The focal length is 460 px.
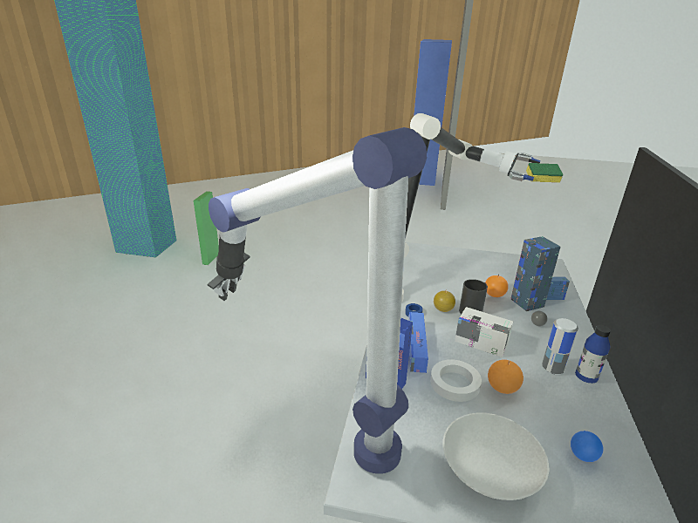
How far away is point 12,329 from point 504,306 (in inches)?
87.68

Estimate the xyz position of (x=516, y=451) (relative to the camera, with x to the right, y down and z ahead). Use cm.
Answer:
(32.7, 37.3, 90.3)

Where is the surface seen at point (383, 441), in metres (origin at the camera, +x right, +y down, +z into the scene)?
(0.063, 0.331, 0.848)

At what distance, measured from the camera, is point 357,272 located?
9.049ft

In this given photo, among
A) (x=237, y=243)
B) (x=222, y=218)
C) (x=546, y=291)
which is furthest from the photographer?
(x=546, y=291)

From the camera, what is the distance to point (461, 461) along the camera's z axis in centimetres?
88.4

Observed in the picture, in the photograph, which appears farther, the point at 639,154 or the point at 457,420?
the point at 639,154

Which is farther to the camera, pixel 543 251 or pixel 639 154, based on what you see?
pixel 639 154

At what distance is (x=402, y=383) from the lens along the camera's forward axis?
1051mm

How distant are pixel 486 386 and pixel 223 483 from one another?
95.5 cm

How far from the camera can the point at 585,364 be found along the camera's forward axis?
108.3 cm

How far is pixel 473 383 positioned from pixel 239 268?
0.59 meters

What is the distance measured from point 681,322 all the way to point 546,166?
0.57 meters

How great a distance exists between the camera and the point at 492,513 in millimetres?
800

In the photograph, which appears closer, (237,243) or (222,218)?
(222,218)

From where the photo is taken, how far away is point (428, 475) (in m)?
0.86

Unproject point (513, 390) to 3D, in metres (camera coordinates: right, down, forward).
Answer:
(0.366, 0.289, 1.027)

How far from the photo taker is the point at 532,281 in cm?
130.8

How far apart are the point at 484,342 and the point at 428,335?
147 mm

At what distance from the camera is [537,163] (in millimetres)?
1423

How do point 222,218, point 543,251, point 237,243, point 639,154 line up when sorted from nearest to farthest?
point 222,218
point 237,243
point 543,251
point 639,154

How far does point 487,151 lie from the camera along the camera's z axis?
4.772 feet

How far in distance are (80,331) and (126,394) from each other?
0.56 m
